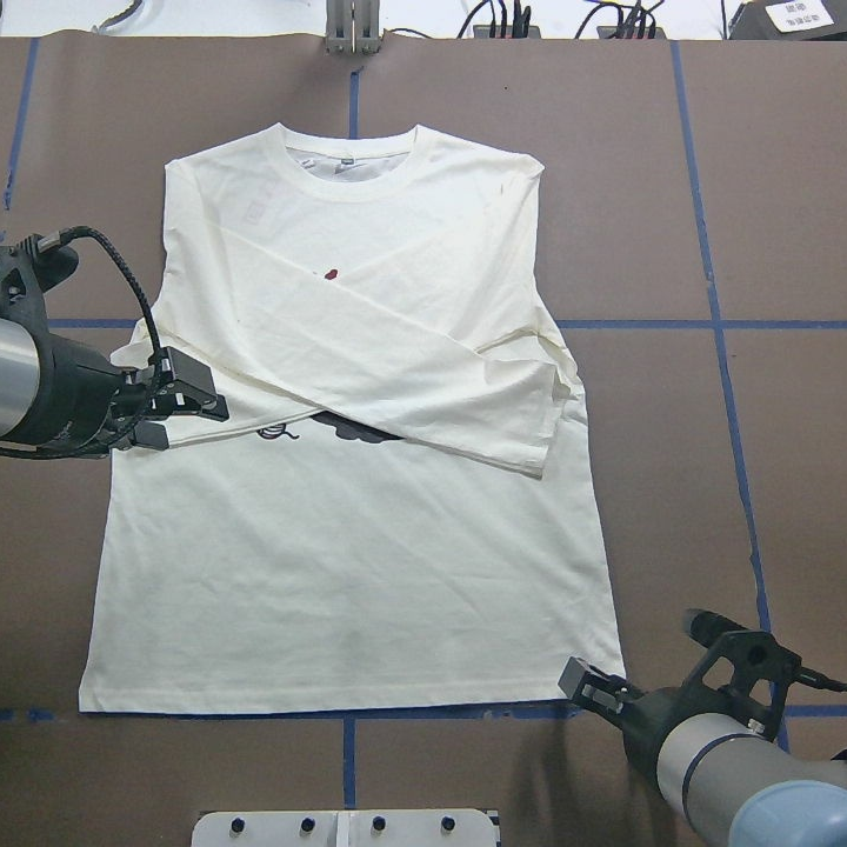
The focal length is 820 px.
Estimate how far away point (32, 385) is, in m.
0.50
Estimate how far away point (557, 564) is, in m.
0.81
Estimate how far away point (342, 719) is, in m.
0.76
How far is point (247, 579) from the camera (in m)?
0.80
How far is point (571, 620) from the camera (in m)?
0.79
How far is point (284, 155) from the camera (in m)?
0.97
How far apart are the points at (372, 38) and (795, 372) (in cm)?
63.1
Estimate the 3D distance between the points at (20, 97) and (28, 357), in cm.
65.8
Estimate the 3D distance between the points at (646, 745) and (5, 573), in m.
0.60
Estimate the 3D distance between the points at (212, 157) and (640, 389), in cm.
56.0
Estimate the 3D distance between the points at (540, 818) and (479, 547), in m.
0.25
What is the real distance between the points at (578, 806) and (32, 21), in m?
1.23
